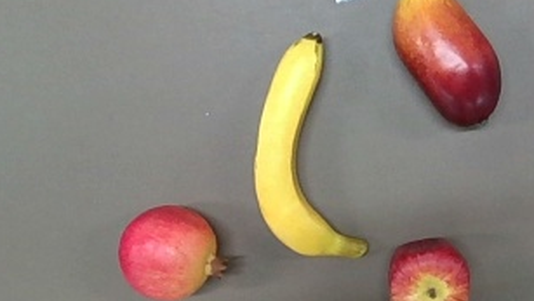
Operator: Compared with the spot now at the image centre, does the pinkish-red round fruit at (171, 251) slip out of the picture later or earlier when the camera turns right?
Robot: Earlier
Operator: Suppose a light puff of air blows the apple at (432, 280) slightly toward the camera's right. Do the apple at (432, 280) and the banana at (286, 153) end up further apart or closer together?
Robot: Further apart
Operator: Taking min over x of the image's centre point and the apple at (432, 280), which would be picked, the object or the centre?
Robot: The centre
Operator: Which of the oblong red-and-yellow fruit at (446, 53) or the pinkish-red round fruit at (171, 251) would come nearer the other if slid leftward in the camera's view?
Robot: The oblong red-and-yellow fruit
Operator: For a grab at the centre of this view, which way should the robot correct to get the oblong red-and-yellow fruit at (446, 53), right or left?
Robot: Right
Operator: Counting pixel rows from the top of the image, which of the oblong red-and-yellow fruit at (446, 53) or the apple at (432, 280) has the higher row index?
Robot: The apple
